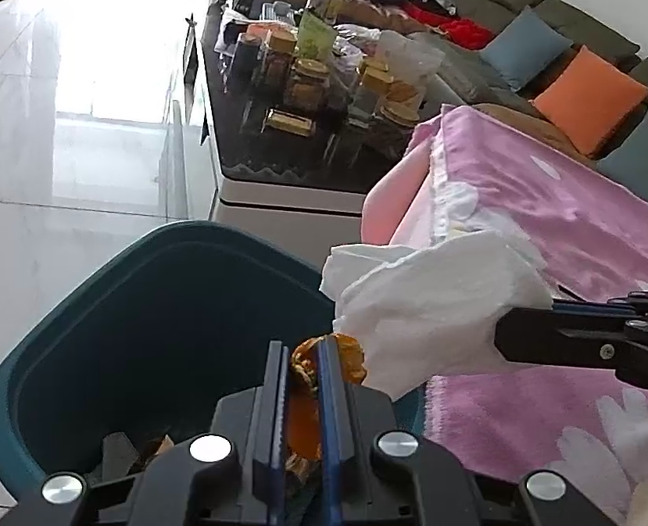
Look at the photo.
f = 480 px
need distance pixel (319, 209) to pixel (124, 378)
Use feet. Number only. 2.1
need distance pixel (619, 37) to pixel (15, 107)
Use feet. Number only. 8.7
need distance pixel (320, 10) to pixel (561, 84)
Use feet. Number only. 3.6
is pixel (319, 209) more distant from the lens than pixel (320, 10) No.
So how far away from us is pixel (15, 107) in this picture (feet)? Number only. 4.5
How far is pixel (76, 265) from where the picture was taken (feet)? Number only. 3.4
How much distance separates the camera from pixel (561, 84) (feet)? Number only. 6.0
